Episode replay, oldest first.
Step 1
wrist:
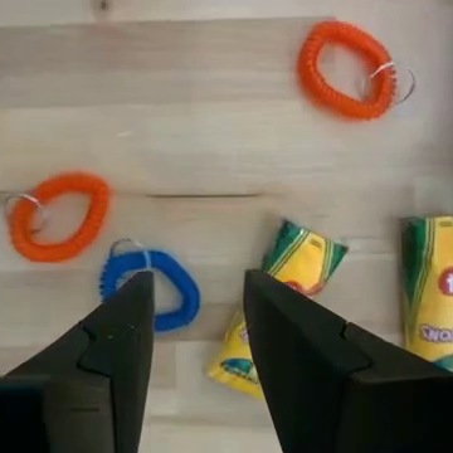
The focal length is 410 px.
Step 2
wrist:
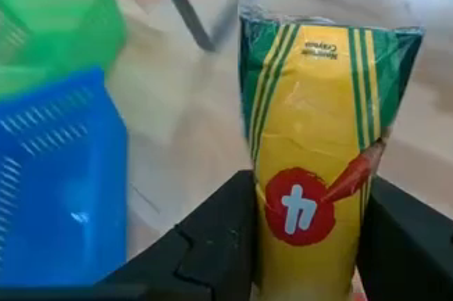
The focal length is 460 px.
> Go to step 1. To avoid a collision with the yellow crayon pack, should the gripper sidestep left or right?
left
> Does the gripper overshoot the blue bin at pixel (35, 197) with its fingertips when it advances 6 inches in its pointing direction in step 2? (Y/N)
N.
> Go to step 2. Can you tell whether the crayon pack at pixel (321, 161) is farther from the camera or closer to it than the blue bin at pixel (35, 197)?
closer
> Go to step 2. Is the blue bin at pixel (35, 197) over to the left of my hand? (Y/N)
Y.
